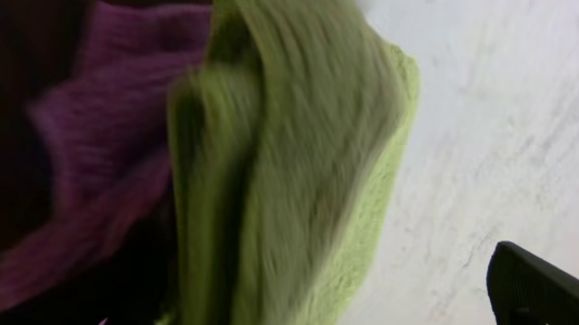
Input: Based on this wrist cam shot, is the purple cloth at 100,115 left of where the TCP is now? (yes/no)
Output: yes
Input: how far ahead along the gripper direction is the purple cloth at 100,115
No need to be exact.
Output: 7 mm
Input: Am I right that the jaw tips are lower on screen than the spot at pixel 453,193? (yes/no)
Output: yes
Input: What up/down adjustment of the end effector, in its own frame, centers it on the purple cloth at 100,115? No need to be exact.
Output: up by 39 mm
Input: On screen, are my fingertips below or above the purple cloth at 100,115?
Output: below
